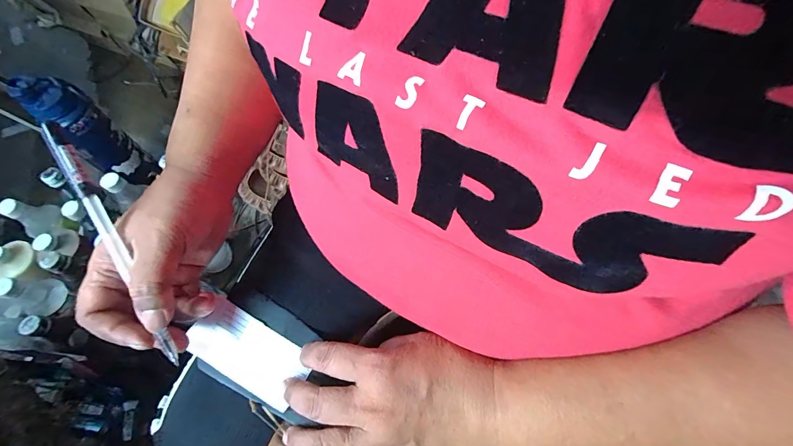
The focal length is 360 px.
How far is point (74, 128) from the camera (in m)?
0.665
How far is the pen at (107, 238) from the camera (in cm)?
23.1
